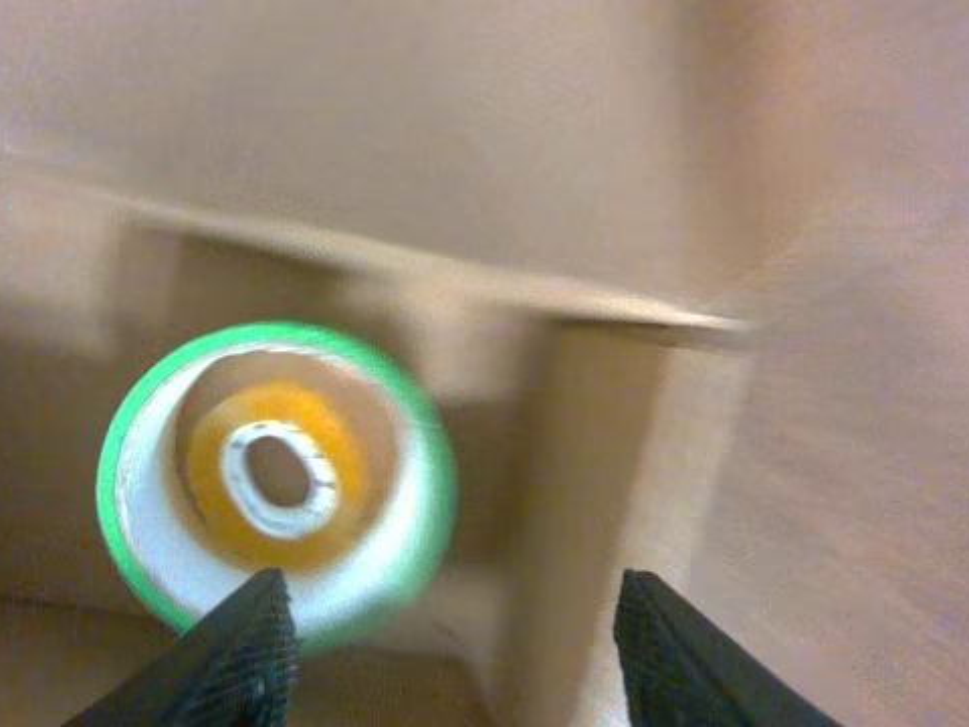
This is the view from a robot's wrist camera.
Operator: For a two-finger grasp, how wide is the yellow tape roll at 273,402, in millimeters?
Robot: 55
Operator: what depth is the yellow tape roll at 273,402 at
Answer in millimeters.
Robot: 217
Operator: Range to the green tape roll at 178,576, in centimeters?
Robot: 18
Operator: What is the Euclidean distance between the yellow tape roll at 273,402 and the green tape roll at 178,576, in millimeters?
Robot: 61
